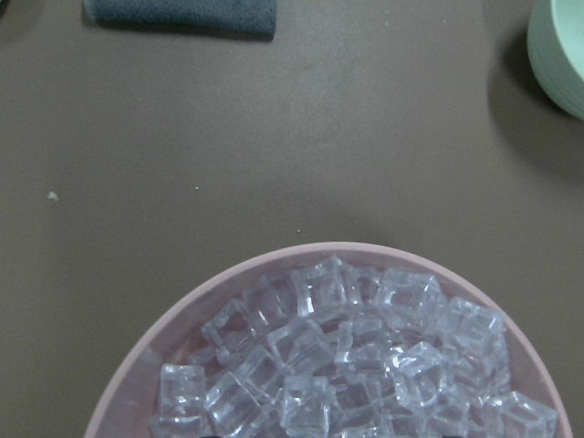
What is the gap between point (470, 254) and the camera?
28.9cm

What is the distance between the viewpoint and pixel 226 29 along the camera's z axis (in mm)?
282

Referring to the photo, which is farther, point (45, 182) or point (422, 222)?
point (422, 222)

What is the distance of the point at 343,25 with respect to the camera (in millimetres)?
301

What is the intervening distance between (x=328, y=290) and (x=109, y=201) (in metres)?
0.151

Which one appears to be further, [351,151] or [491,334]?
[351,151]

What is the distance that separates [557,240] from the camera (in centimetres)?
30.1

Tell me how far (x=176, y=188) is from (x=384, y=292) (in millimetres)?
147

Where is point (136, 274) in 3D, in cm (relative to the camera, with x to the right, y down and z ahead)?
(-9.5, 3.4, 25.5)

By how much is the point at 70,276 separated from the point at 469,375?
22.1 cm

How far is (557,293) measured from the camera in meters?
0.295

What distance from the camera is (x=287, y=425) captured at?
0.640 feet

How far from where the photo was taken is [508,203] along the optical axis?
300 mm

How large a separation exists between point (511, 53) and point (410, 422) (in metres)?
0.276

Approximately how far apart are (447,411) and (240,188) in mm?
170

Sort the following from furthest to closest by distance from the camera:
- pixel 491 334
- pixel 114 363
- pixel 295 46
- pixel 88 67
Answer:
pixel 295 46 > pixel 88 67 > pixel 114 363 > pixel 491 334

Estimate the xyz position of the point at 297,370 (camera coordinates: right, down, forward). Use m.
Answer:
(0.002, 0.072, 0.199)

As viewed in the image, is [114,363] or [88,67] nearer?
[114,363]

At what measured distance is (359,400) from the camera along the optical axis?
19.9 centimetres

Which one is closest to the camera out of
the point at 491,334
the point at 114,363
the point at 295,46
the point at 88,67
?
the point at 491,334

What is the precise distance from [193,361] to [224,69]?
186 millimetres

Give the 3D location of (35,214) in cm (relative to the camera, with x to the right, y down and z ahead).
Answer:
(-15.4, -0.2, 25.1)

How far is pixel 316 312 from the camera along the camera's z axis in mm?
196
